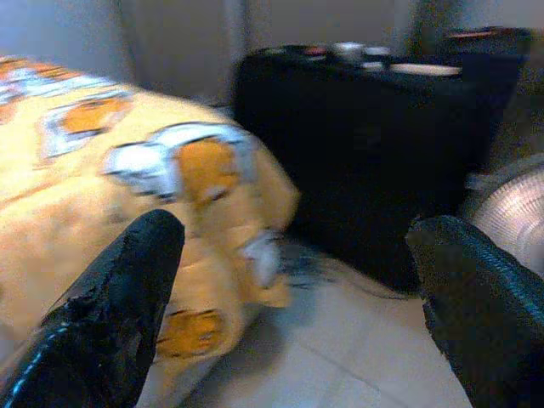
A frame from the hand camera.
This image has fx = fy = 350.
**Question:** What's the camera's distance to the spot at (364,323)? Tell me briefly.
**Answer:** The camera is 0.934 metres from the spot at (364,323).

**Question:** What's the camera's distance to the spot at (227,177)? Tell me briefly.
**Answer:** The camera is 0.606 metres from the spot at (227,177).

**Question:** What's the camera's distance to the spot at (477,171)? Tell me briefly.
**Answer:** The camera is 0.880 metres from the spot at (477,171).

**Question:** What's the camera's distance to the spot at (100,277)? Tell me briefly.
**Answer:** The camera is 0.065 metres from the spot at (100,277).

